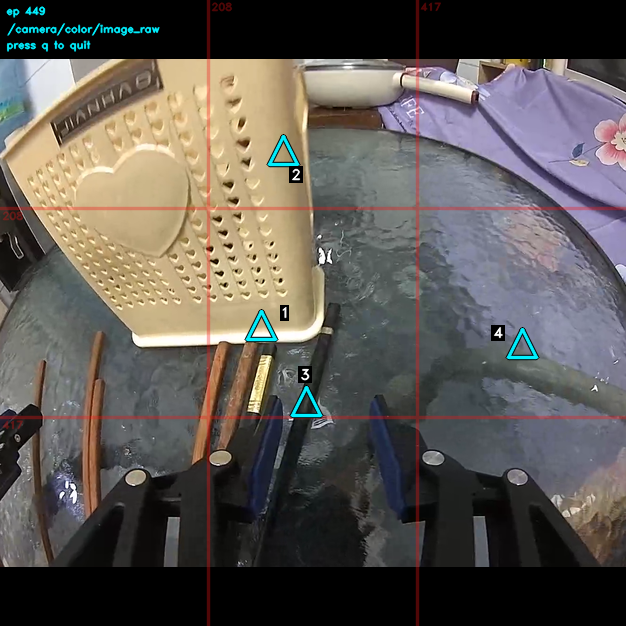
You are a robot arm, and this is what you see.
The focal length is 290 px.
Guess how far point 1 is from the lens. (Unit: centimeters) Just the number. 16
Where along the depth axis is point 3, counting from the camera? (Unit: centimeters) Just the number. 14
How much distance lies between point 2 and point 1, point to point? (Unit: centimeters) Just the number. 10
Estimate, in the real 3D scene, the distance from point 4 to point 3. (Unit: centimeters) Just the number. 14
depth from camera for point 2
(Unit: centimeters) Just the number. 8
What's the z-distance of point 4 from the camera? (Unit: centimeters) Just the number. 15
